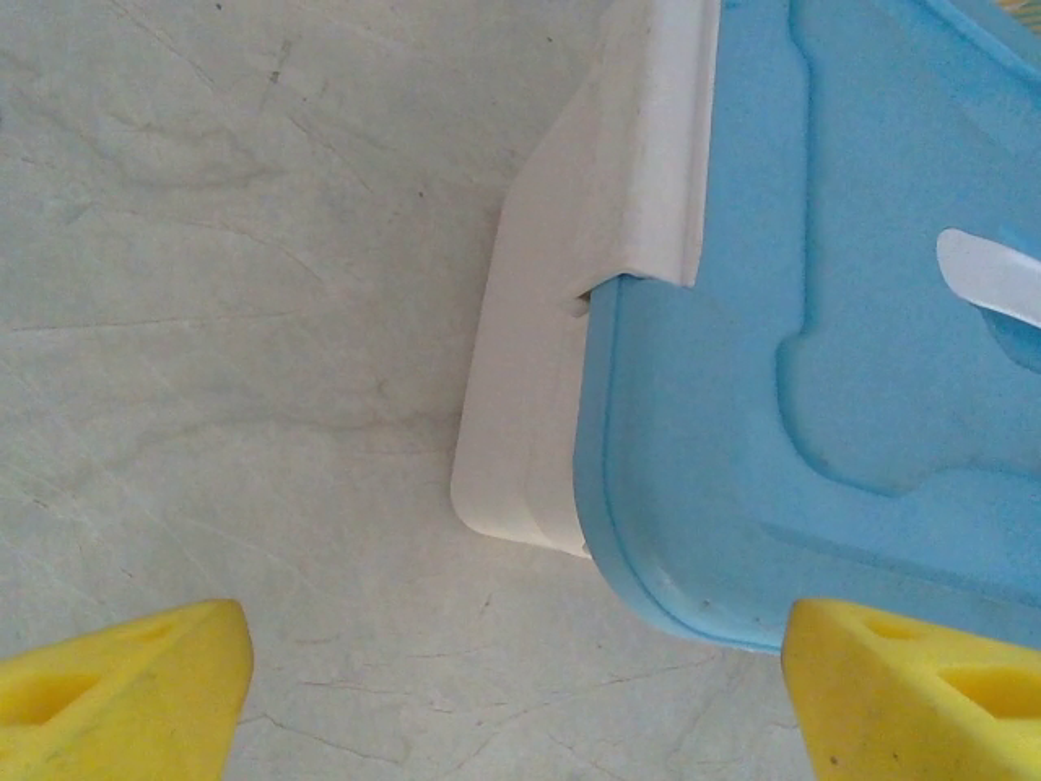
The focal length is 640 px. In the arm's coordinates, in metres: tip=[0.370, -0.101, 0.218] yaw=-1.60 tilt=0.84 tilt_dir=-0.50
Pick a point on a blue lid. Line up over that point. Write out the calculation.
Blue lid: pixel (807, 423)
Going straight down, the gripper lands at: (296, 594)
Error right in the picture ≈ 0.086 m
Error up in the picture ≈ 0.042 m
Picture right, in the arm's axes = (cos(yaw), sin(yaw)) = (cos(-1.60), sin(-1.60)) = (-0.029, -1.000)
Picture up, in the arm's axes = (-sin(yaw), cos(yaw)) = (1.000, -0.029)
Move = error right · picture right + error up · picture up = 0.086 · (-0.029, -1.000) + 0.042 · (1.000, -0.029) = (0.040, -0.087) m
New position = tip + move = (0.370, -0.101) + (0.040, -0.087) = (0.410, -0.188) m
Distance to move = √(0.040² + (-0.087)²) = 0.096 m
Lined up already (within 0.02 m)? 0.096 ≥ 0.02, so no
